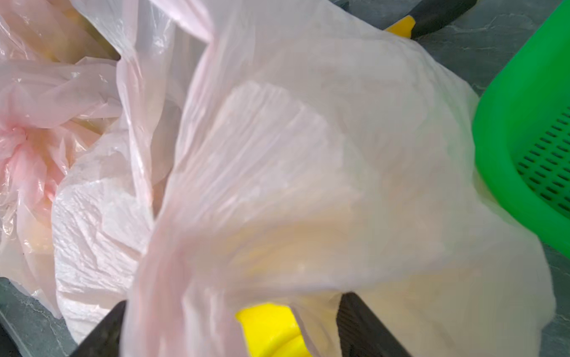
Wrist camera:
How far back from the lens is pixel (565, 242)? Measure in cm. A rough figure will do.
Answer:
It's about 18 cm away.
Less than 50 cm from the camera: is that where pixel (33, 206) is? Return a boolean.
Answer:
true
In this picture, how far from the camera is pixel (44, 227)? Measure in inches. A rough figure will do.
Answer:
Roughly 8 in from the viewpoint.
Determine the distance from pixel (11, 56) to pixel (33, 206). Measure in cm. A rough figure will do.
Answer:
Roughly 21 cm.
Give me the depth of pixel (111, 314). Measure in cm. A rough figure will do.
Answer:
Close to 8 cm.
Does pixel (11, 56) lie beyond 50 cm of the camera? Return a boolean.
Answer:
false
